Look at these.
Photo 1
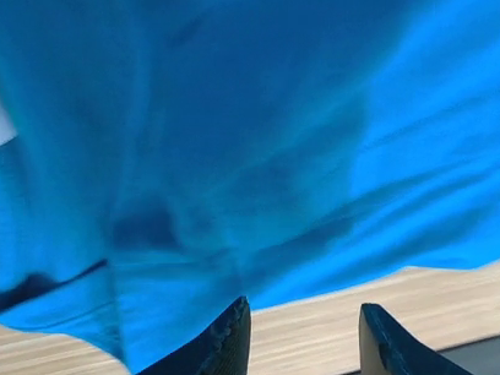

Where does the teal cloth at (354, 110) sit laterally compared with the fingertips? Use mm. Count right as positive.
13
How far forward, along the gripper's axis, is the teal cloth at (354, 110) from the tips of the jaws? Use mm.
22
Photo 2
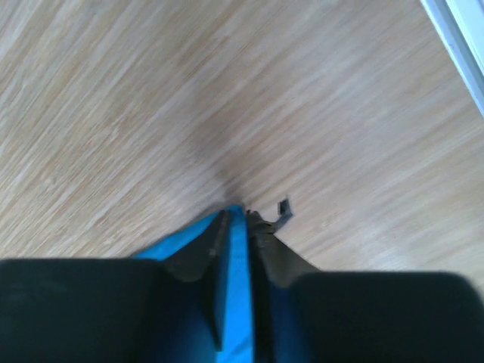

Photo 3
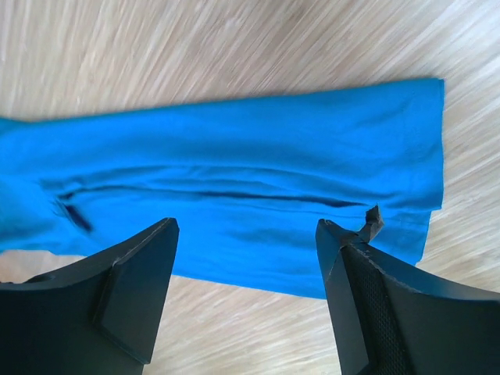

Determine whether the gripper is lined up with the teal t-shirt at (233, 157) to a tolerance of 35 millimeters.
No
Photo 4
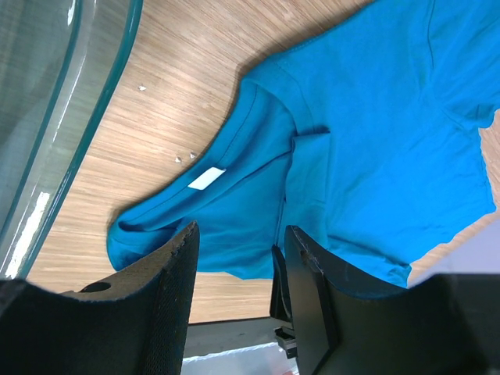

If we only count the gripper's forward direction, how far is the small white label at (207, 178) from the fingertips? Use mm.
78
